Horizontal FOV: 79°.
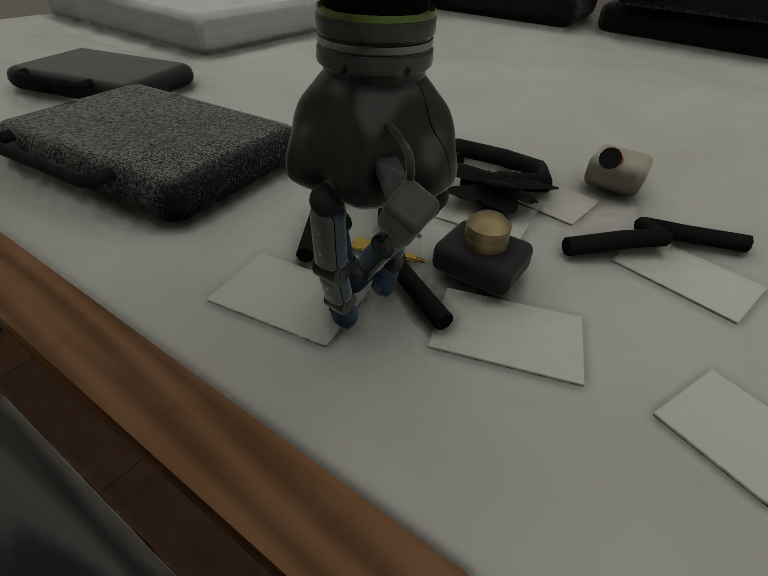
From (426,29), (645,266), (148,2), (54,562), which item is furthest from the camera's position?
(148,2)

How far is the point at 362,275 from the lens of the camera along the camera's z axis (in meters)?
0.323

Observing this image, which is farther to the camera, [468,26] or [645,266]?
[468,26]

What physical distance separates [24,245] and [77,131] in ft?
0.524

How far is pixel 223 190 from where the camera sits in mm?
471

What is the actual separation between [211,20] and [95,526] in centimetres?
99.5

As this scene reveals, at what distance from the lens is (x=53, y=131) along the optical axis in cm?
50.2

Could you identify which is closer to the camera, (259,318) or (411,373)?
(411,373)

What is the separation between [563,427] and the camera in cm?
29.1

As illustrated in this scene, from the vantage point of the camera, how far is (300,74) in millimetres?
859

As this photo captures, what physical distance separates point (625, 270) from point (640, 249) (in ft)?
0.132

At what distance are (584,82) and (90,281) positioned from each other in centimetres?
90.0

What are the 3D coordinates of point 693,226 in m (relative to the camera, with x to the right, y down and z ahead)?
(0.302, -0.060, 0.452)

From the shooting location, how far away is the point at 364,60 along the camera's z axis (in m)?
0.214

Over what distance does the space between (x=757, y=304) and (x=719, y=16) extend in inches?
42.05

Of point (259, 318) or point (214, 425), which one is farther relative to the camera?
point (259, 318)

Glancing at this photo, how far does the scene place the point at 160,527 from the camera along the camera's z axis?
93.8cm

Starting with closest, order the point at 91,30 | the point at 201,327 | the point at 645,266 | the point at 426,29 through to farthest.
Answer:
the point at 426,29, the point at 201,327, the point at 645,266, the point at 91,30

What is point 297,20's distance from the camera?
1070mm

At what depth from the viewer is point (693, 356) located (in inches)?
13.51

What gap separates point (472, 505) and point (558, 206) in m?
0.357

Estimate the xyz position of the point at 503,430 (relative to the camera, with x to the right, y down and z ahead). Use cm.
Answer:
(7.4, 8.9, 28.8)

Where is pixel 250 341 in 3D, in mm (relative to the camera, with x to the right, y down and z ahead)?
(-97, 39, 337)
